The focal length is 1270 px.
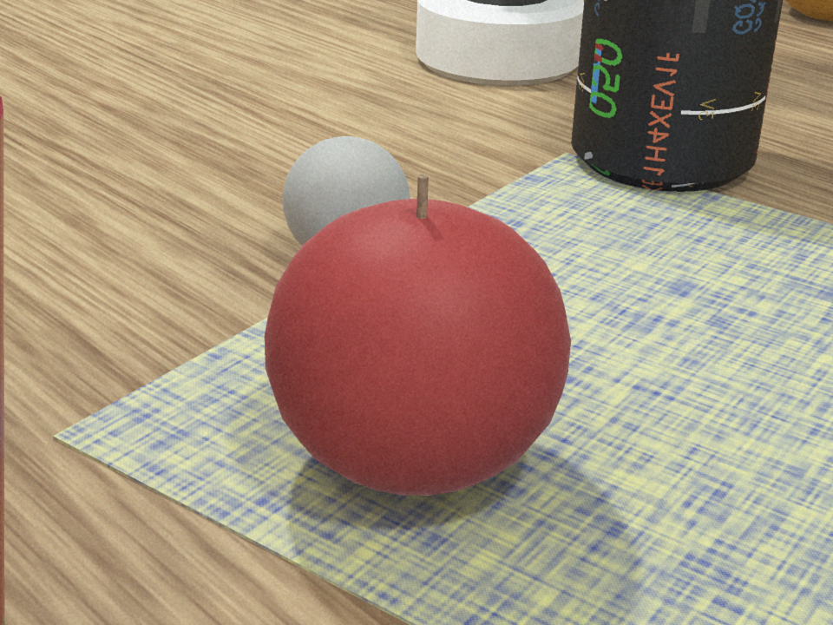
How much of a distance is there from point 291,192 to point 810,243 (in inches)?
7.42

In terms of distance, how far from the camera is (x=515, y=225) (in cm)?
46.4

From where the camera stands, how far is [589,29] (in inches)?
19.23

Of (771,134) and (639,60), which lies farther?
(771,134)

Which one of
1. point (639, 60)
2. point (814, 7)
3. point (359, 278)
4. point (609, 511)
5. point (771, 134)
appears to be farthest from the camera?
point (814, 7)

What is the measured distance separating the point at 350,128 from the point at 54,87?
0.481 feet

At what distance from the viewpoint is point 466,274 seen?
0.283m

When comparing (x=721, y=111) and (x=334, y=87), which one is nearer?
(x=721, y=111)

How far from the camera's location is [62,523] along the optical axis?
30.4 cm

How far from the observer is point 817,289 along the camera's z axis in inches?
16.73

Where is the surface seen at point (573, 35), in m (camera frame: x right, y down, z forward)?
(0.076, -0.134, 0.614)

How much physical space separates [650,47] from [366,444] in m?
0.243

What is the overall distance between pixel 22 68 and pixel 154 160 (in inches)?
5.63

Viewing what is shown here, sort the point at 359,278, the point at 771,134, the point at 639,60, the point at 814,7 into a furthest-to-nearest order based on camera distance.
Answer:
the point at 814,7
the point at 771,134
the point at 639,60
the point at 359,278

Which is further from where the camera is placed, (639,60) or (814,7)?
(814,7)

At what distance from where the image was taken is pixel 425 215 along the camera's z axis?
29.6 cm

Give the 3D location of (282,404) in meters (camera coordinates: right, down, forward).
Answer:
(-0.032, 0.022, 0.300)

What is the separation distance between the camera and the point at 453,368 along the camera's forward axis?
27.7 cm

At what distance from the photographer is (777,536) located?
0.306m

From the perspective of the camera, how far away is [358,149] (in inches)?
16.17

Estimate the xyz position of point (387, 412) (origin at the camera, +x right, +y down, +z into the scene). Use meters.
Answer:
(-0.006, 0.022, 0.279)

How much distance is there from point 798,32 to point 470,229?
0.483 metres
